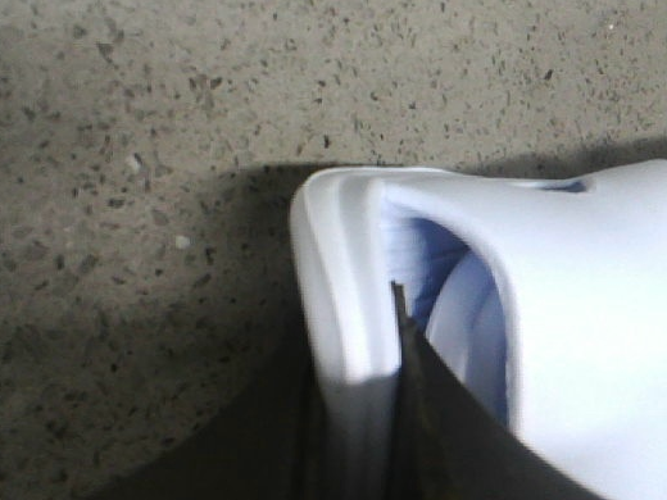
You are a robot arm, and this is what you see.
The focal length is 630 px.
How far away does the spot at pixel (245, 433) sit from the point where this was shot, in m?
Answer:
0.08
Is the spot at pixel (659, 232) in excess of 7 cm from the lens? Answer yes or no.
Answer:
yes
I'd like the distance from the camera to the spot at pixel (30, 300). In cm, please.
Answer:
11
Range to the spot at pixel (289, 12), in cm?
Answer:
15
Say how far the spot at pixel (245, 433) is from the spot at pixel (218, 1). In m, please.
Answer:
0.10
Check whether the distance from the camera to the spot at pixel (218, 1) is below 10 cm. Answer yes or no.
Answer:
no
